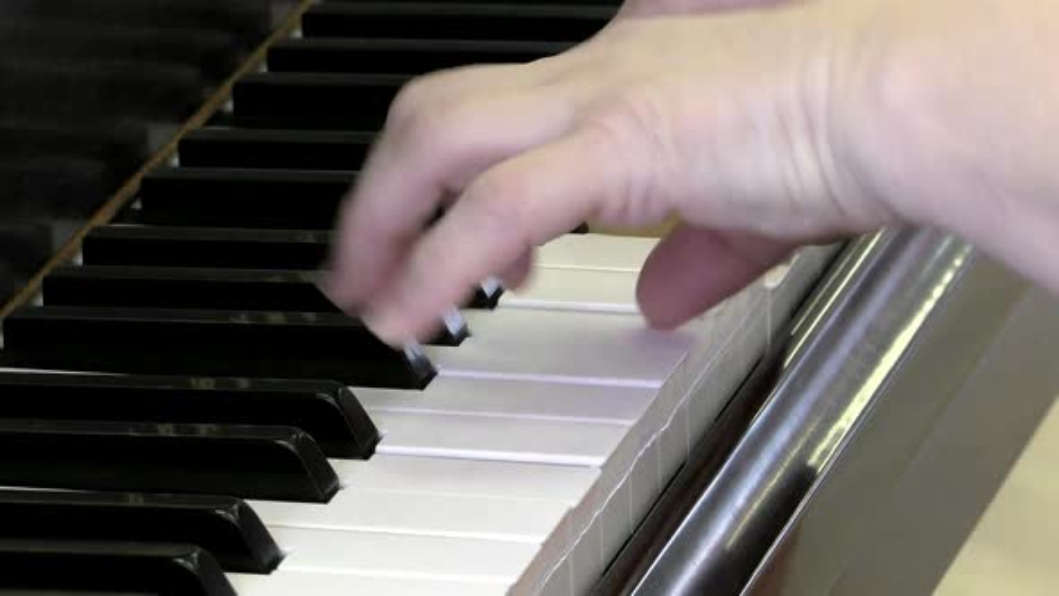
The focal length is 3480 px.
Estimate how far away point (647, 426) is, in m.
0.62
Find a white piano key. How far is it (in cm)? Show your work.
Location: (422, 516)
Edge pixels: (253, 508), (562, 519)
Size in pixels = sqrt((562 - 253)^2 + (519 - 508)^2) = 309 px
True size ≈ 5.2 cm
Distance from the camera = focal length * true size / size in pixels = 3480 * 5.2 / 309 = 58.6 cm
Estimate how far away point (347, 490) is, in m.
0.60
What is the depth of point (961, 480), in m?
0.72
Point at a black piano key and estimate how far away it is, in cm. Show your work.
Location: (196, 291)
Edge pixels: (45, 280), (465, 331)
Size in pixels = sqrt((465 - 45)^2 + (331 - 280)^2) = 423 px
True size ≈ 8.1 cm
Distance from the camera = focal length * true size / size in pixels = 3480 * 8.1 / 423 = 66.6 cm
